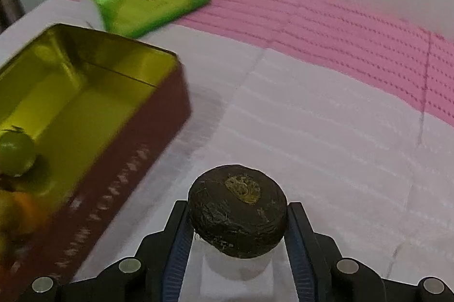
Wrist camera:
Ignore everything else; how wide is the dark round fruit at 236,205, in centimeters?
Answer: My estimate is 3.6 centimeters.
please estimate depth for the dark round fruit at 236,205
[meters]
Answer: It's roughly 0.103 meters from the lens.
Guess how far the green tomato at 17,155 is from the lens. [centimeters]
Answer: The depth is 18.1 centimeters.
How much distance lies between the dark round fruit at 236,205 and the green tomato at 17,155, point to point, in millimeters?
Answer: I'd say 183 millimeters.
